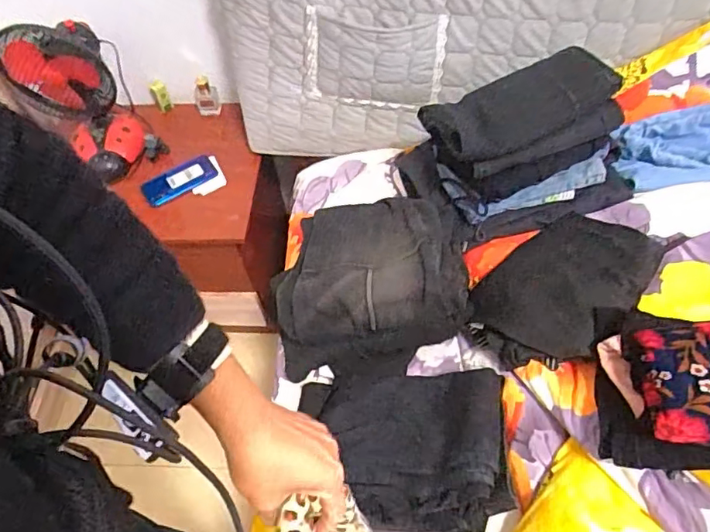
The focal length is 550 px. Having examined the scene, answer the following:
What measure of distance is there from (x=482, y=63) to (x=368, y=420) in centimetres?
66.5

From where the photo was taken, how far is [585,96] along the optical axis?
0.822 meters

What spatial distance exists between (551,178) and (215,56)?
2.372 ft

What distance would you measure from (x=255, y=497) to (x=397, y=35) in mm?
802

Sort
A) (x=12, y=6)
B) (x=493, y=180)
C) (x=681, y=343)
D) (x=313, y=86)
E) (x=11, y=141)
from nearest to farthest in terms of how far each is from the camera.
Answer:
(x=11, y=141) < (x=681, y=343) < (x=493, y=180) < (x=313, y=86) < (x=12, y=6)

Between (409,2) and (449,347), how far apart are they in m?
0.595

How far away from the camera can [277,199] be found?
4.528 feet

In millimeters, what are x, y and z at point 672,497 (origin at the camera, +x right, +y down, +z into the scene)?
(364, 266, 637)

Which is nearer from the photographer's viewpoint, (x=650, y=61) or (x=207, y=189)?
(x=650, y=61)

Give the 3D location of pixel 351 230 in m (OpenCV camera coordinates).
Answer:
(-0.007, -0.061, 0.943)

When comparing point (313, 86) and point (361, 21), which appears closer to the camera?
point (361, 21)

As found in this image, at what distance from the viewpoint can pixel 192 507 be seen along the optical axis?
111.4 centimetres

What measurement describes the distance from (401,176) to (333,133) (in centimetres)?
16.3

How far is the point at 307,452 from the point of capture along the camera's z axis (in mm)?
431

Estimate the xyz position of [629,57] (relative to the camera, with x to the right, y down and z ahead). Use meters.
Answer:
(0.484, -0.367, 0.977)

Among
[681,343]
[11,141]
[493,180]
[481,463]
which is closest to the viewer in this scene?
[11,141]

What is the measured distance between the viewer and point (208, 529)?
3.683 ft

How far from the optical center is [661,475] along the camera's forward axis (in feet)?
2.140

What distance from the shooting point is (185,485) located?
1108 millimetres

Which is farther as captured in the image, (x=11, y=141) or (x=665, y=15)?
(x=665, y=15)

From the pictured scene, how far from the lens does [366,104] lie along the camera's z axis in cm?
108.3

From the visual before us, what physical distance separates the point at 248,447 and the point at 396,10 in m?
0.809

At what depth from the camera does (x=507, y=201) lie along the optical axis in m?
0.900
